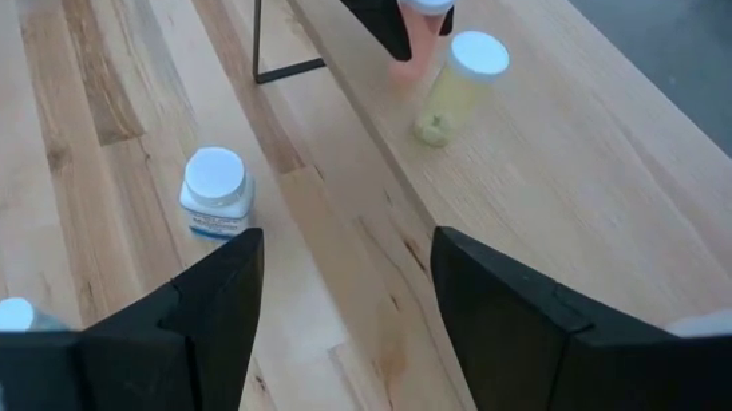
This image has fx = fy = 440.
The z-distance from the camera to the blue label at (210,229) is 33.3 centimeters.
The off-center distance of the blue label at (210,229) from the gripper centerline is 9.1 centimeters left.
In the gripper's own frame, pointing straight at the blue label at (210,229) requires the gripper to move down.
